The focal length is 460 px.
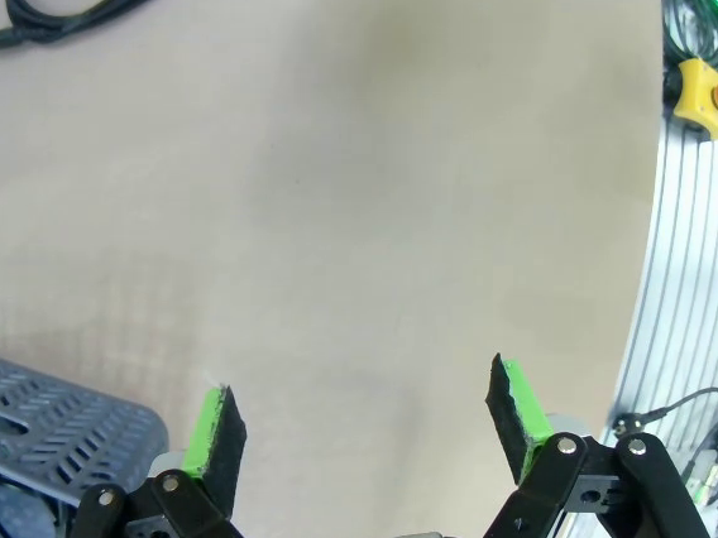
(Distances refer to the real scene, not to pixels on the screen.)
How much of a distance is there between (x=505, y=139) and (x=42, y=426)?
321mm

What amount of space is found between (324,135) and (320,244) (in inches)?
2.55

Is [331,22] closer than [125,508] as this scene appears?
No

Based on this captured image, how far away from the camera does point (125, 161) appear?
253 millimetres

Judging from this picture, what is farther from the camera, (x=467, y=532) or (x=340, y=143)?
(x=467, y=532)

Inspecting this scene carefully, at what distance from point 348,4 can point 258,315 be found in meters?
0.203

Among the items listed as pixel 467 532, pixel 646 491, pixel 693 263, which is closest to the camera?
pixel 646 491

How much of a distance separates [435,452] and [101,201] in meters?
0.272

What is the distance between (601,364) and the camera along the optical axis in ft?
0.984

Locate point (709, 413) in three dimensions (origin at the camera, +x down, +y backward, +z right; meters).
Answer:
(0.204, -0.486, 0.491)

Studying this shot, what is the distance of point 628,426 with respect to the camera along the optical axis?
17.13 inches

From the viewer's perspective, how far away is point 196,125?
25.6 cm

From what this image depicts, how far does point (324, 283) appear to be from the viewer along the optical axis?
0.895 ft

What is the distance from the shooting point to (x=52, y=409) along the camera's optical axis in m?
0.214

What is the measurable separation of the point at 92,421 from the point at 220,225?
0.455 ft

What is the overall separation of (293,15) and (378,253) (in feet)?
0.523

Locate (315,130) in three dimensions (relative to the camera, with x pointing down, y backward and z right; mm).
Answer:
(-82, -264, -26)

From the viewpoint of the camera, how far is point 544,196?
28.3cm

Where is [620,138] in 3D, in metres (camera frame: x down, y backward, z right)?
(-0.096, -0.286, 0.189)

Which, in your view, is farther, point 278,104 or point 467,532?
point 467,532

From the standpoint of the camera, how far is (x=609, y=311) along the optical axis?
0.297 m

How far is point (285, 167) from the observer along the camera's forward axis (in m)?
0.264

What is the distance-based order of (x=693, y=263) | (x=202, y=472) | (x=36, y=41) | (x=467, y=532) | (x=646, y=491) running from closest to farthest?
(x=646, y=491) < (x=202, y=472) < (x=36, y=41) < (x=467, y=532) < (x=693, y=263)
